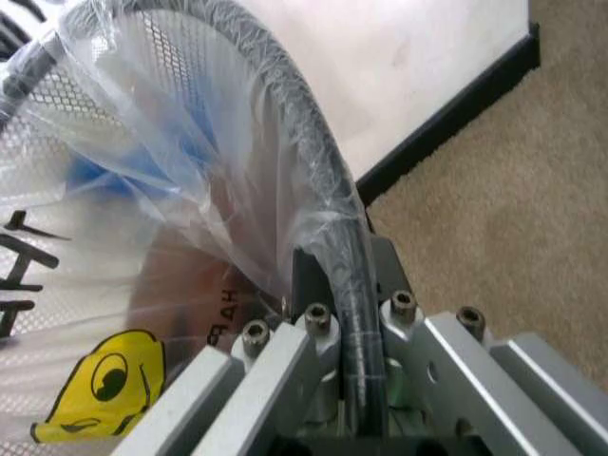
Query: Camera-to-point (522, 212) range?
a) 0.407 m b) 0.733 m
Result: a) 0.407 m
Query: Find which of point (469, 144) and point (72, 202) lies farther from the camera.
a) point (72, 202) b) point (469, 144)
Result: b) point (469, 144)
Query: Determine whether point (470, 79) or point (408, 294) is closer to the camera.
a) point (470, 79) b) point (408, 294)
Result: b) point (408, 294)
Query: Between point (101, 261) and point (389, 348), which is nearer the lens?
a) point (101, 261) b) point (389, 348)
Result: b) point (389, 348)
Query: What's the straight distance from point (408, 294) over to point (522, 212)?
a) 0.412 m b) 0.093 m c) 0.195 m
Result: a) 0.412 m
